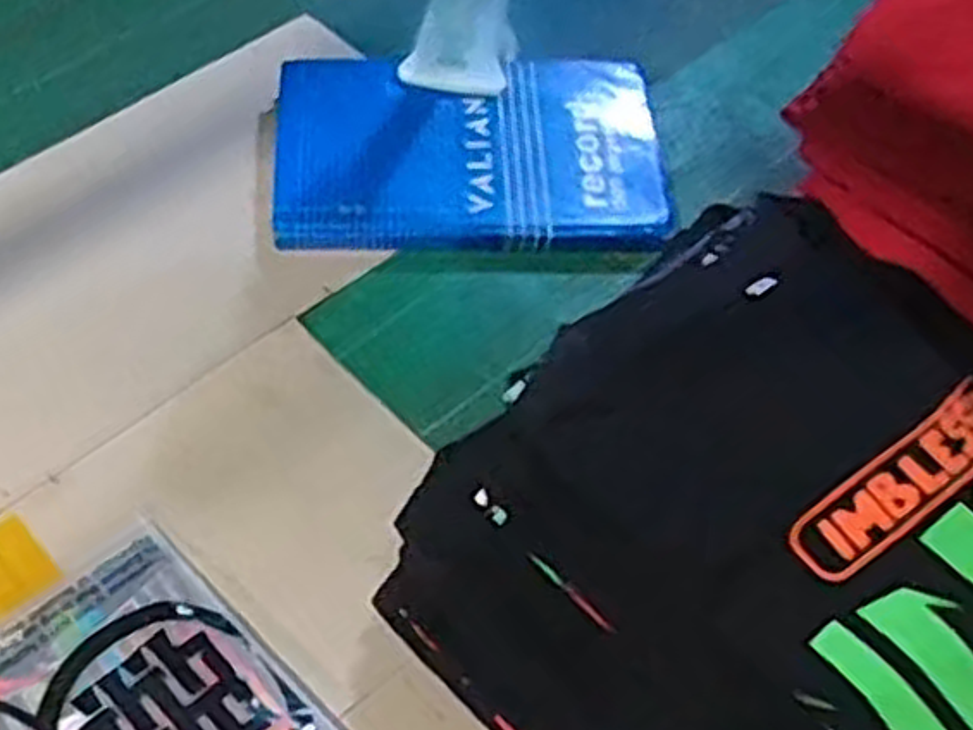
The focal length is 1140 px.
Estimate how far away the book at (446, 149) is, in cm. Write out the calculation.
Edge pixels: (273, 154), (662, 154)
True span: about 28.3 cm
Span in the image = 662 - 273 = 389 px
Depth = focal length * true span / span in the image = 1140 * 28.3 / 389 = 82.9 cm
